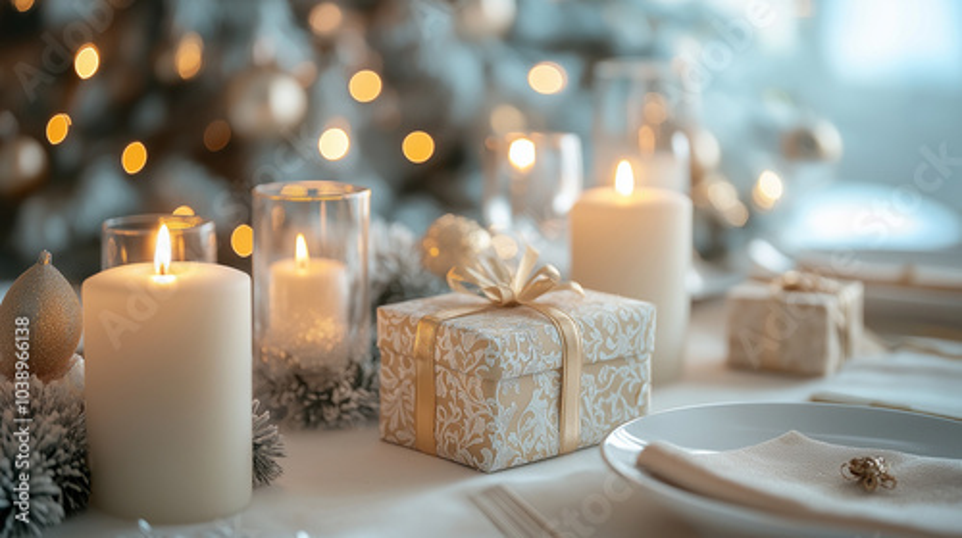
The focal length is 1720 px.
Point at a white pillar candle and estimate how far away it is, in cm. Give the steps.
Position in the image: (168, 391)
Endpoints: (164, 229), (172, 521)
Apparent span = sqrt((172 - 164)^2 + (521 - 229)^2) = 292 px
Real span ≈ 14.4 cm
Distance = focal length * real span / apparent span = 1720 * 14.4 / 292 = 84.8 cm
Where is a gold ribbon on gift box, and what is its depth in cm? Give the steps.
Position in the image: (501, 296)
Endpoints: (414, 446), (558, 271)
Apparent span = sqrt((558 - 414)^2 + (446 - 271)^2) = 227 px
Real span ≈ 12.9 cm
Distance = focal length * real span / apparent span = 1720 * 12.9 / 227 = 97.7 cm
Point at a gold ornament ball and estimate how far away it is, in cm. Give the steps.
Position in the image: (453, 243)
Endpoints: (422, 258), (483, 229)
Apparent span = sqrt((483 - 422)^2 + (258 - 229)^2) = 68 px
Real span ≈ 4.5 cm
Distance = focal length * real span / apparent span = 1720 * 4.5 / 68 = 113.8 cm
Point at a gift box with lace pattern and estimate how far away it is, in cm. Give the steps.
Position in the image: (512, 375)
Endpoints: (381, 391), (649, 362)
Apparent span = sqrt((649 - 381)^2 + (391 - 362)^2) = 270 px
Real span ≈ 14.8 cm
Distance = focal length * real span / apparent span = 1720 * 14.8 / 270 = 94.3 cm
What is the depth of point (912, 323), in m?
1.226
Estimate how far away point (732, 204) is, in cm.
146.2
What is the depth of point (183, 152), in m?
1.280
